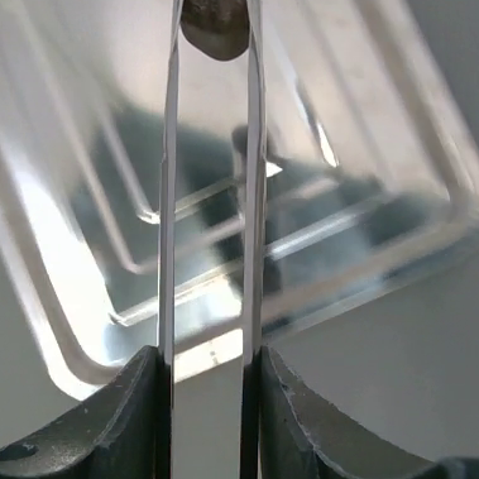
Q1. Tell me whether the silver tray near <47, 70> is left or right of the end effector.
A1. left

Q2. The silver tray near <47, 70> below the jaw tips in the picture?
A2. no

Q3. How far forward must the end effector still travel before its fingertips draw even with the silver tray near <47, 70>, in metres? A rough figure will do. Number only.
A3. 0.21

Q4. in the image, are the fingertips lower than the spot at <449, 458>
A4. no

